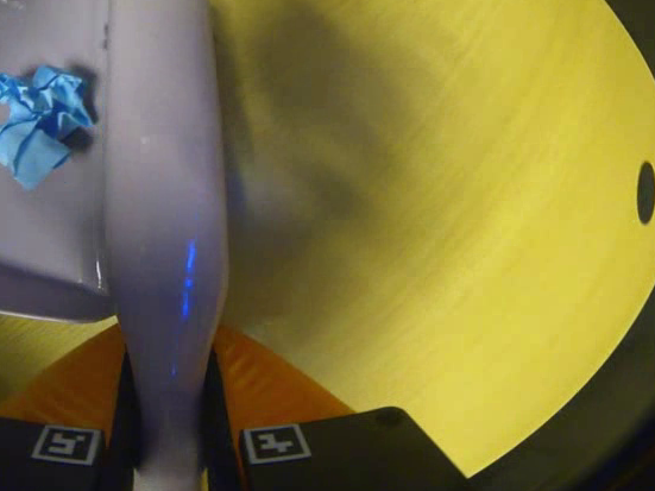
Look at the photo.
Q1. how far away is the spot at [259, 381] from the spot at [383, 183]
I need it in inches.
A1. I get 4.4 inches.

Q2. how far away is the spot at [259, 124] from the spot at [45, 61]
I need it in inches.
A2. I get 4.2 inches.

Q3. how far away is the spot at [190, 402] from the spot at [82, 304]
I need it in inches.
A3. I get 3.2 inches.

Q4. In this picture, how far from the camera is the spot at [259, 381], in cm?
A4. Maybe 10.6 centimeters.

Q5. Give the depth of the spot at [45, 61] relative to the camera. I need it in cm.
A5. Roughly 11.7 centimeters from the viewpoint.

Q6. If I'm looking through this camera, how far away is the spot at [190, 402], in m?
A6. Close to 0.097 meters.

